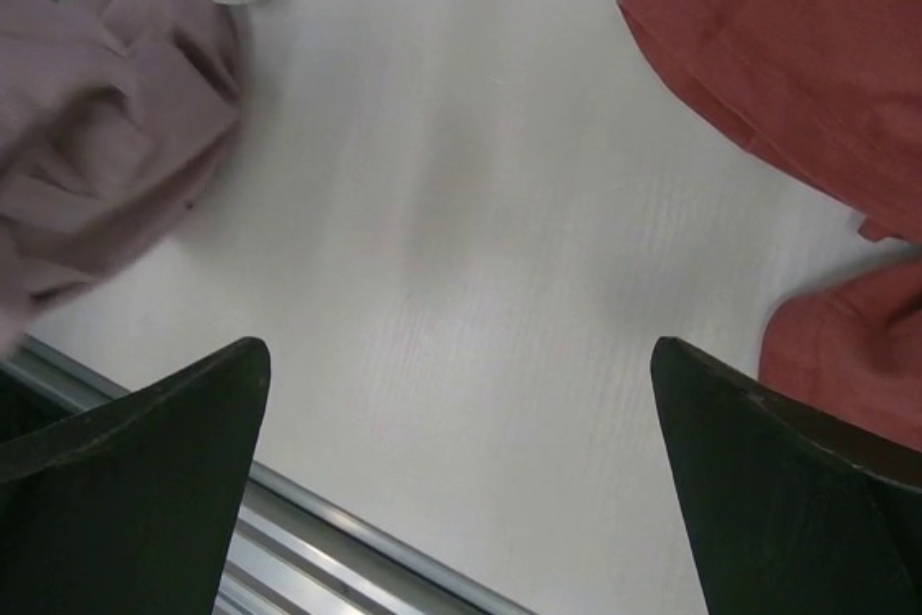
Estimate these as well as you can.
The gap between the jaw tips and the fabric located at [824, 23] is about 18.7 cm.
